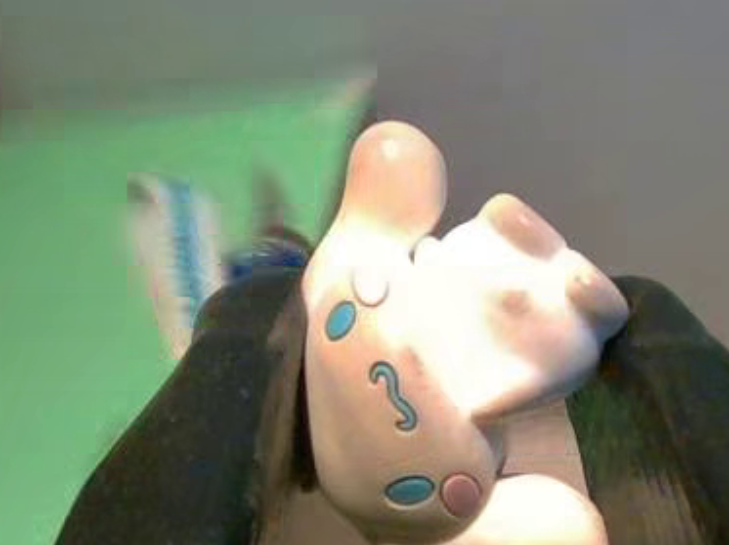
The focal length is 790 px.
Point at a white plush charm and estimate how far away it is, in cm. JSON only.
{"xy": [466, 331], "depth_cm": 7.6}
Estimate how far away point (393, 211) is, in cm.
8.7
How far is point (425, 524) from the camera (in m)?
0.075
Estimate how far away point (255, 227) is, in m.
0.512
